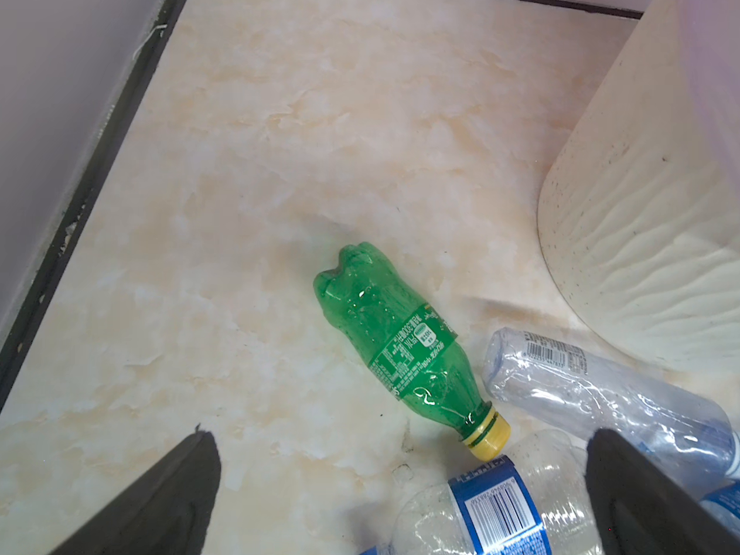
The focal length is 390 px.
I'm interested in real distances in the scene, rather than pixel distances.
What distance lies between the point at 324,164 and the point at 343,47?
0.458 ft

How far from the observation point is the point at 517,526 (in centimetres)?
23.5

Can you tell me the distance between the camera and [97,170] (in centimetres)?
40.6

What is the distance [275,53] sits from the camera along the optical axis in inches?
15.82

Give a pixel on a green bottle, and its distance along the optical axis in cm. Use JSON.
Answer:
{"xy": [408, 347], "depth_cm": 26.1}

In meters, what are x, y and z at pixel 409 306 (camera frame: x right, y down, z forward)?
(0.028, 0.017, 0.272)

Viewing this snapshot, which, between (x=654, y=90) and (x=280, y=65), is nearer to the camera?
(x=654, y=90)

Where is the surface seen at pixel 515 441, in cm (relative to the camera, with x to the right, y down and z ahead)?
(11.0, 11.3, 30.2)

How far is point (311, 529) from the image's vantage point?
0.29 meters

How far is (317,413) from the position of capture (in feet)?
1.01

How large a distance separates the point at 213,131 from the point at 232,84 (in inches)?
2.19

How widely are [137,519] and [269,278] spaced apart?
10.47 inches

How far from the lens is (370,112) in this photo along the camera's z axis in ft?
1.25

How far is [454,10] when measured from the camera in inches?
16.59

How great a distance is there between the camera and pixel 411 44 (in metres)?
0.41

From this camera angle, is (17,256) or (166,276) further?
(17,256)

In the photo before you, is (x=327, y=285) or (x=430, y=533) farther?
(x=327, y=285)

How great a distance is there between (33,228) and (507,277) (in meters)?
0.43
